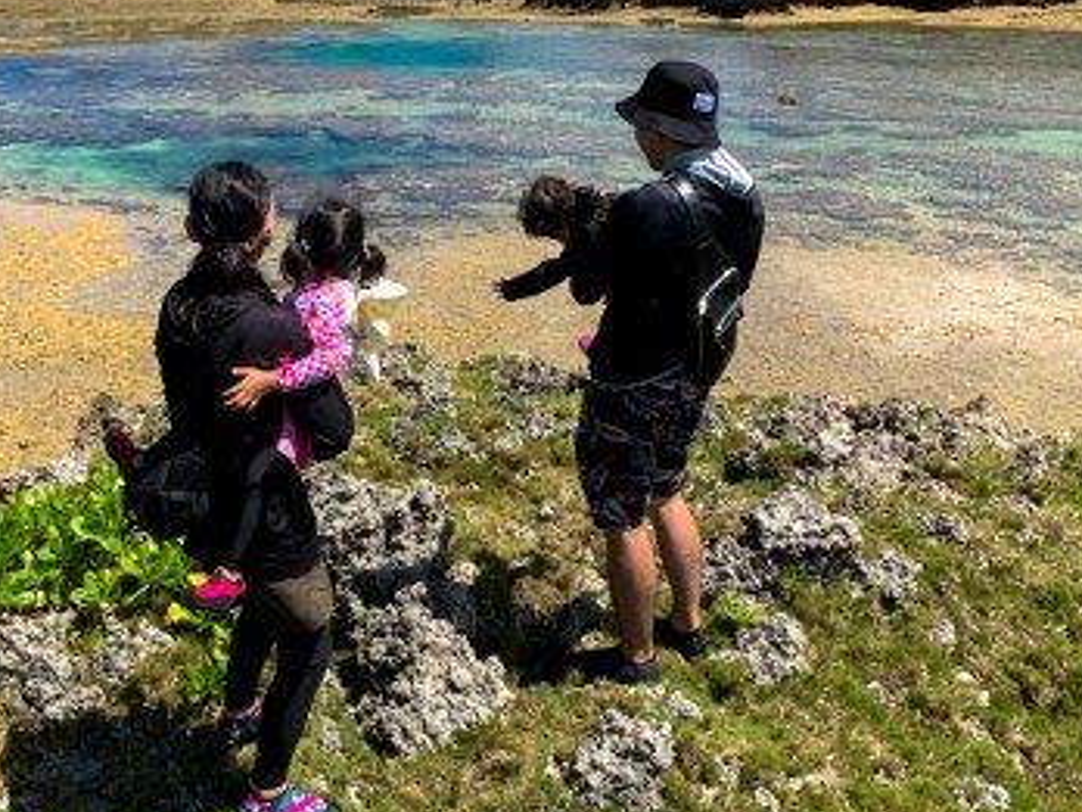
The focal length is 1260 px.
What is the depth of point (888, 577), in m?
5.734
